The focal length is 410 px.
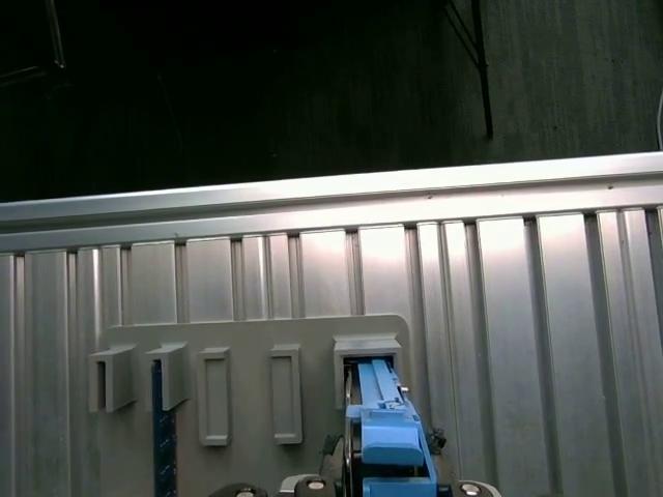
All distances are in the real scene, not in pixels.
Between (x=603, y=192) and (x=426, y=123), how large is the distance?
0.825 m

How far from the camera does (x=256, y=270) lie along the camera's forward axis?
0.274m

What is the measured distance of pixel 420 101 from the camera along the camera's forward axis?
1.045 metres

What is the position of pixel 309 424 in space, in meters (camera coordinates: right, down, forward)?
(-0.014, 0.108, 0.259)

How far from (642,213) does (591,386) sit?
119 millimetres

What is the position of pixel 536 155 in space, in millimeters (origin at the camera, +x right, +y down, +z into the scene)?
(516, -245, 1025)

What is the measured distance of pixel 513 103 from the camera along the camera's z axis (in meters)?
1.034

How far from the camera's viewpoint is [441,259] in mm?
273

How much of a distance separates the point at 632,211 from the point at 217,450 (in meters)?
0.314

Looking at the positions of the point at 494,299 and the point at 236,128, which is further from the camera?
the point at 236,128

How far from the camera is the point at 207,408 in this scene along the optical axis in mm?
256

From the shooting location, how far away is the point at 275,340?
0.863 feet

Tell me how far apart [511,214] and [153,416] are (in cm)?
25.8

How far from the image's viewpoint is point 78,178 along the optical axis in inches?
43.05

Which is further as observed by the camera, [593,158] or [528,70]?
[528,70]

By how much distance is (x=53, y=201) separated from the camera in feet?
0.911

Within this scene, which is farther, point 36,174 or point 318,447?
point 36,174

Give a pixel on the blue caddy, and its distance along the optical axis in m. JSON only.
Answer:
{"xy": [388, 436], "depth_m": 0.116}
